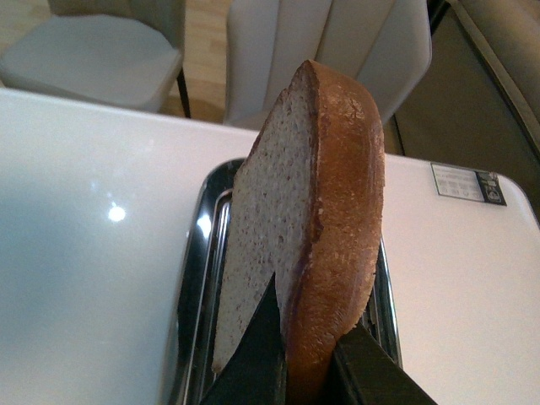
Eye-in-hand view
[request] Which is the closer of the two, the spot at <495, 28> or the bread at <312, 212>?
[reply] bread at <312, 212>
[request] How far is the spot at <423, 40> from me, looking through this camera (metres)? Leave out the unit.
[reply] 0.793
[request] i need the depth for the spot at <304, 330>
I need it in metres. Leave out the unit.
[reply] 0.067
